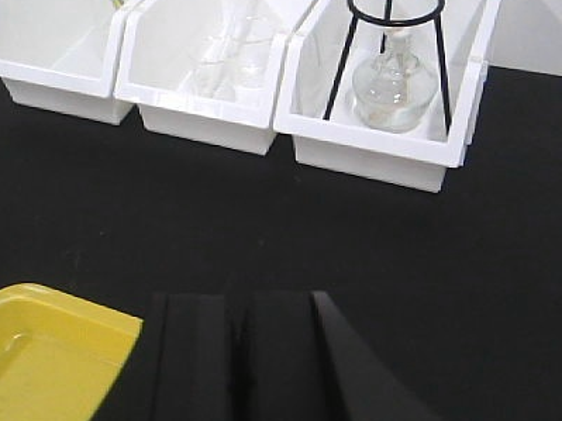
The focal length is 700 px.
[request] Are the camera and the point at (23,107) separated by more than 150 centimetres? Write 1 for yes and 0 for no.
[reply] 0
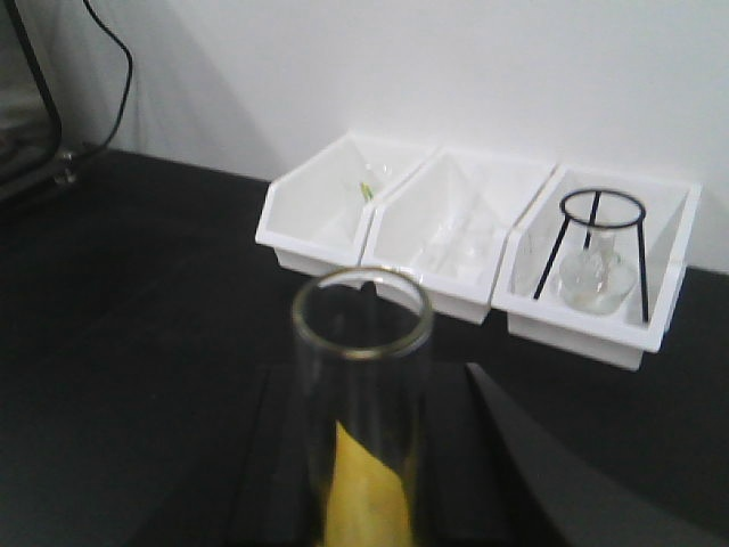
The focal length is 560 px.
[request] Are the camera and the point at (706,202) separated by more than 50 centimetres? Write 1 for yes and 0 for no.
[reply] 1
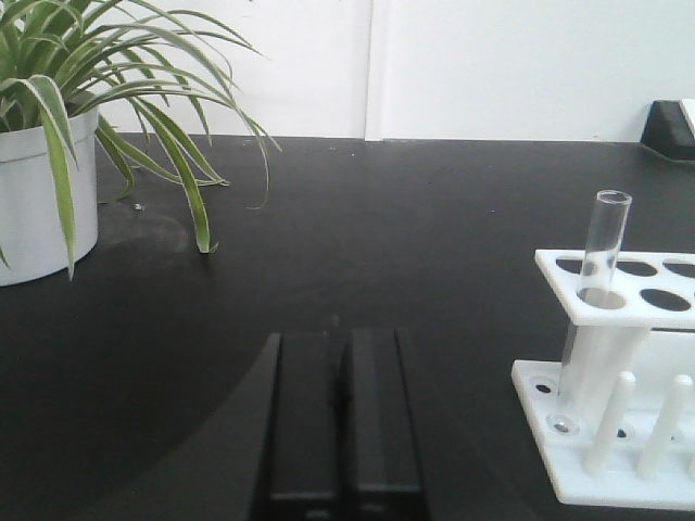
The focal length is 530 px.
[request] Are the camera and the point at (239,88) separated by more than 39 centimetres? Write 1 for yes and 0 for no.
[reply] 1
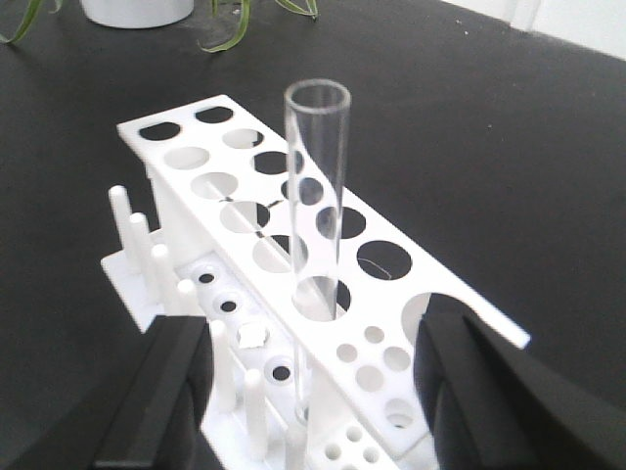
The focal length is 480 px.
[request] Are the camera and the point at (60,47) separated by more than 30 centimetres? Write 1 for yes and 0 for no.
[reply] 1
